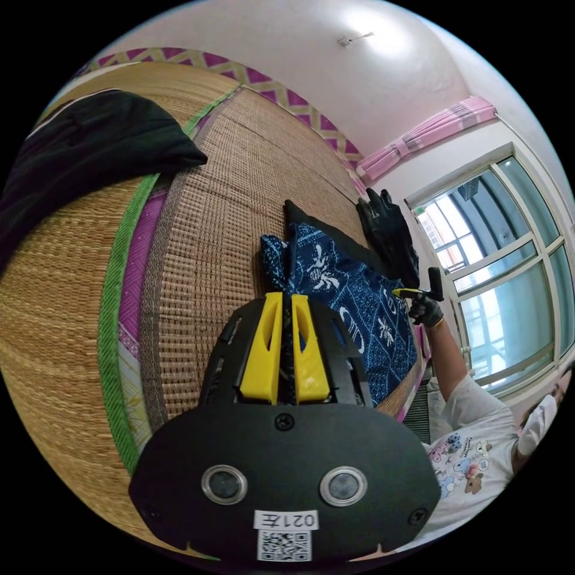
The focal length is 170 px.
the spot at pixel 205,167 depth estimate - 17.6 cm
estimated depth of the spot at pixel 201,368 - 11.6 cm
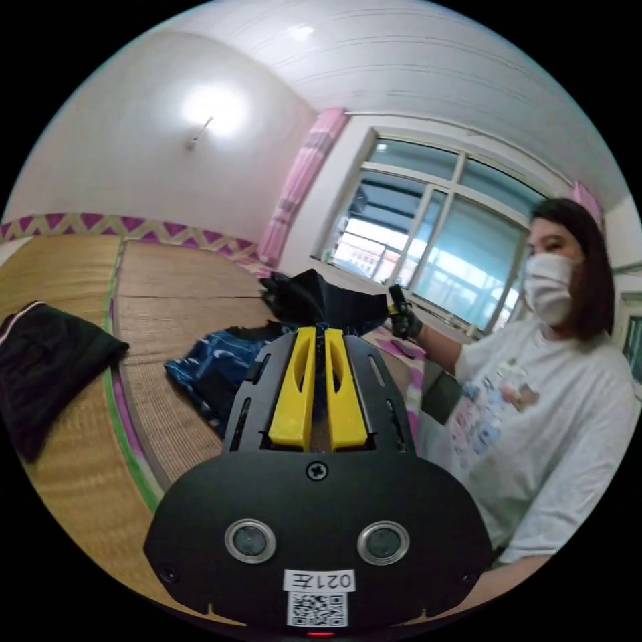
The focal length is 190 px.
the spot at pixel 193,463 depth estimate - 17.7 cm
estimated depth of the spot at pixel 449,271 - 131.2 cm
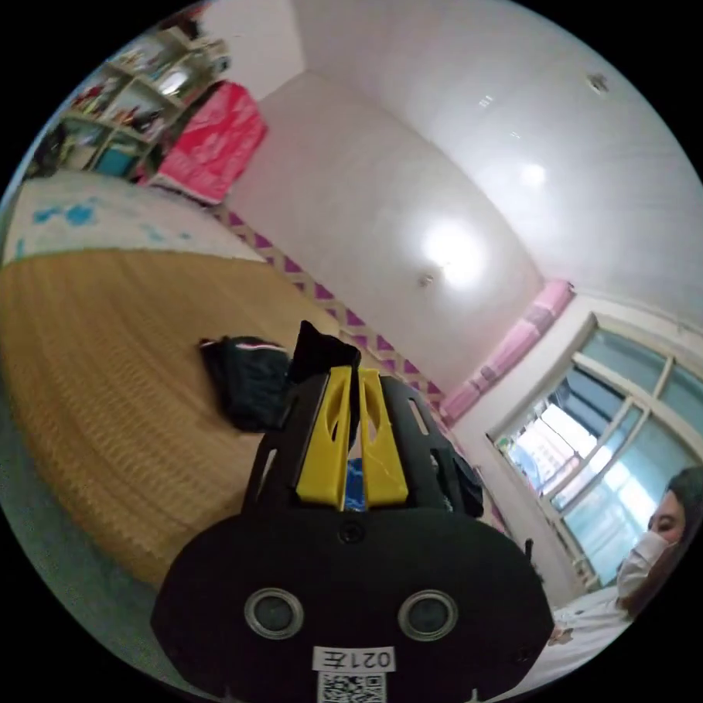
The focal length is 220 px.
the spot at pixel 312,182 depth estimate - 178.1 cm
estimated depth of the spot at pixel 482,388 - 196.3 cm
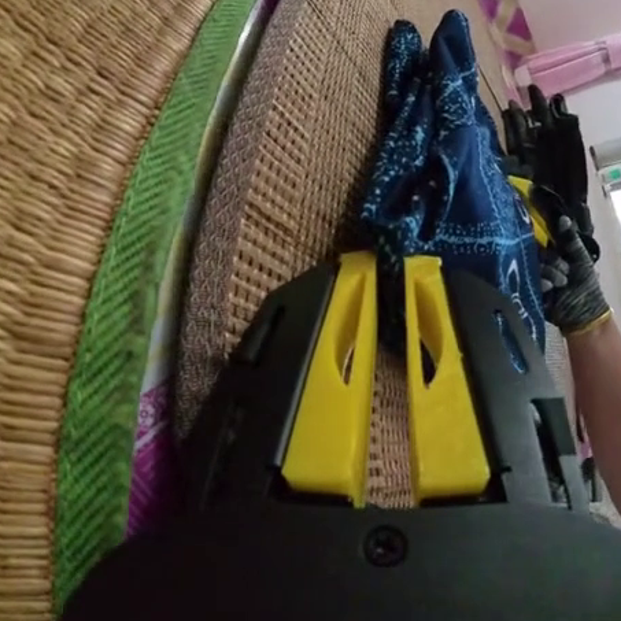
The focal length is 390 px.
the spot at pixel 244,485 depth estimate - 6.8 cm
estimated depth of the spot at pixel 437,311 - 9.5 cm
